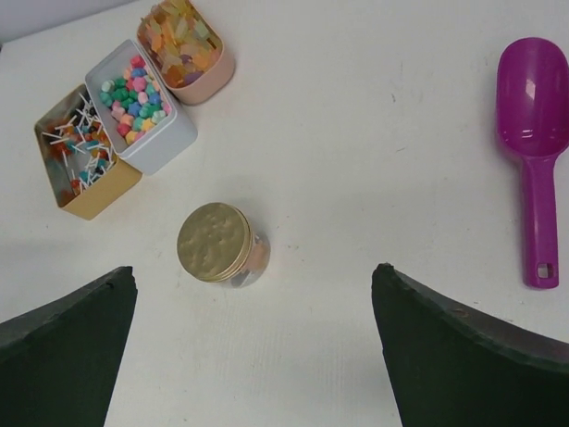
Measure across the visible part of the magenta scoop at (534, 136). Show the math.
True size ≈ 22.3 cm
Edges: (534, 38), (534, 286)
Apparent size = 286 - 38 = 248 px
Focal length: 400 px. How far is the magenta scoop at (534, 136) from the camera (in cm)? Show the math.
Depth = focal length * true size / apparent size = 400 * 22.3 / 248 = 36.0 cm
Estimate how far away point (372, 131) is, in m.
0.460
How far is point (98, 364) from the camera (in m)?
0.114
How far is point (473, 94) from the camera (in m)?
0.427
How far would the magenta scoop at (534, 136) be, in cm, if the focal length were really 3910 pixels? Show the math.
Depth = focal length * true size / apparent size = 3910 * 22.3 / 248 = 351.6 cm
